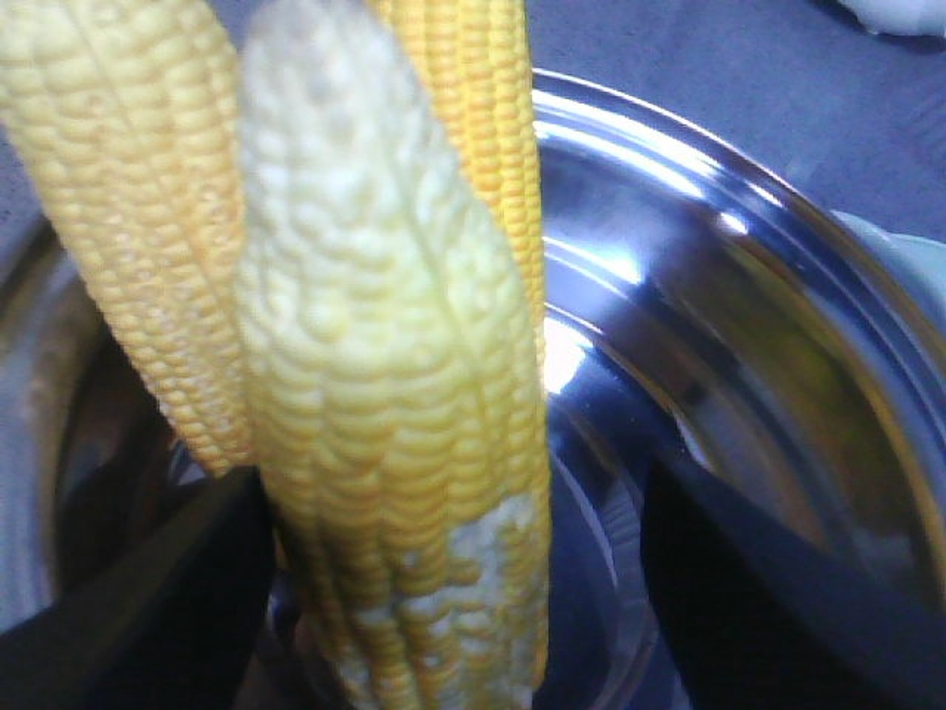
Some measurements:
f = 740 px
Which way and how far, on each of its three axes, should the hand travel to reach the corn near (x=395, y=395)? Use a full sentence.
The displacement from the fingertips to the corn near (x=395, y=395) in the end-effector frame is 8 millimeters left, 32 millimeters up and 21 millimeters back.
